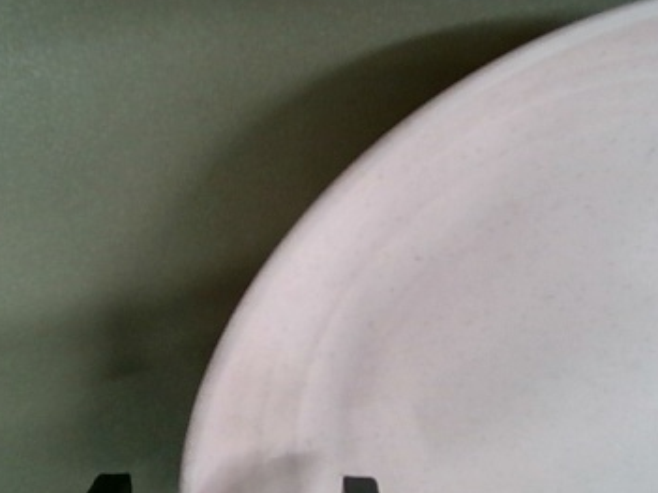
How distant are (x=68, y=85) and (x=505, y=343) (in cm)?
10.8

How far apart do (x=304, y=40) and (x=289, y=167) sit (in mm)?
24

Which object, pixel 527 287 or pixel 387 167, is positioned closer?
pixel 387 167

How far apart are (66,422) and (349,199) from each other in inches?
3.19

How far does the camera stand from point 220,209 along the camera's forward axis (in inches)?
5.68

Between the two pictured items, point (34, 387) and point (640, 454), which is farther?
point (640, 454)

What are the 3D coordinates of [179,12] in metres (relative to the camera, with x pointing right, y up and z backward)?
(-0.027, 0.042, -0.129)

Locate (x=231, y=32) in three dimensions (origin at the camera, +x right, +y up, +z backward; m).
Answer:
(-0.018, 0.039, -0.132)

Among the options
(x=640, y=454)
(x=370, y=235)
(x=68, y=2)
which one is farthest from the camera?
(x=640, y=454)

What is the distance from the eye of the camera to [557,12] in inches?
5.66

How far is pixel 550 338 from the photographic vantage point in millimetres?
169

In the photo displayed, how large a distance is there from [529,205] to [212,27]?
74 millimetres

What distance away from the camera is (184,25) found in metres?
0.13

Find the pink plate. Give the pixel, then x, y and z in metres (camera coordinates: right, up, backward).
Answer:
[574,355], at (0.057, -0.025, -0.172)

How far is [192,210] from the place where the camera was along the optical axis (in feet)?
0.47

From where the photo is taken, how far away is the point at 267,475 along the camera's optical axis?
0.503 feet

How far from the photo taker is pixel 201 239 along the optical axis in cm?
14.6

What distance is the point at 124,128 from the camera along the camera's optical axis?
0.442 feet
